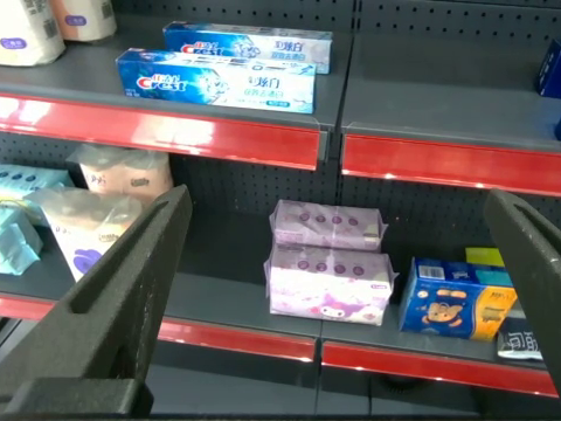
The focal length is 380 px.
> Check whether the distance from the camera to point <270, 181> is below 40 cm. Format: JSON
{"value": false}
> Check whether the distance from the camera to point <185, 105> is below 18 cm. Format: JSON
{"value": false}
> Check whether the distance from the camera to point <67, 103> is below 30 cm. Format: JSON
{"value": false}
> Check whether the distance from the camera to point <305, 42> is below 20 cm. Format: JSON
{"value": false}
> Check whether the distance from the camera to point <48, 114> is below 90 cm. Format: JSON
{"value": true}
